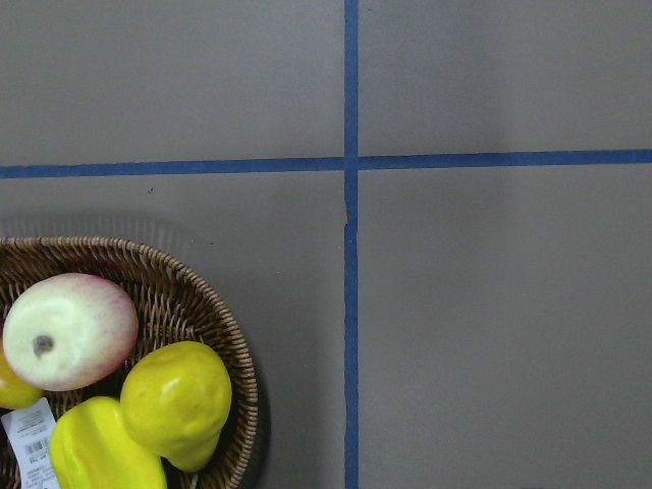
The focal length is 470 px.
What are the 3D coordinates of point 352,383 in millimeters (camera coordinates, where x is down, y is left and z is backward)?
(107, -20, -359)

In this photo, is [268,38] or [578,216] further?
[268,38]

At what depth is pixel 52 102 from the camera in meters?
0.385

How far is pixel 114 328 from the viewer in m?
0.311

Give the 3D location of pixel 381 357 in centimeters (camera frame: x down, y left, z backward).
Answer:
(8.7, -4.1, -35.7)

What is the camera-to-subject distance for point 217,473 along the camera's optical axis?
0.332 metres

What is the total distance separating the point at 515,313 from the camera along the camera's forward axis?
1.140 feet

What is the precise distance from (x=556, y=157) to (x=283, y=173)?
0.203 m

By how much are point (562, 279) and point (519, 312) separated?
1.55 inches

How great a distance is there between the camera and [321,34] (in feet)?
1.191

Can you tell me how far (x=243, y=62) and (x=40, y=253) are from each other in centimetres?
20.9

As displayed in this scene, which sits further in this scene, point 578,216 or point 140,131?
point 140,131

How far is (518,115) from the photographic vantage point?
13.68 inches

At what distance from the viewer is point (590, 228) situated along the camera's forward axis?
0.342m

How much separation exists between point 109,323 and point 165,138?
0.499 ft

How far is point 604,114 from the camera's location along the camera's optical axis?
34.1cm

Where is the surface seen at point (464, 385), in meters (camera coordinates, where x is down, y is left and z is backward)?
(0.106, -0.102, -0.351)

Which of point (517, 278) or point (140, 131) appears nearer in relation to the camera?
point (517, 278)

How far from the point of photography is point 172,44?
14.77 inches

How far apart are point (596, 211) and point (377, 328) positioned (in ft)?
0.594

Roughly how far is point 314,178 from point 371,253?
72 millimetres
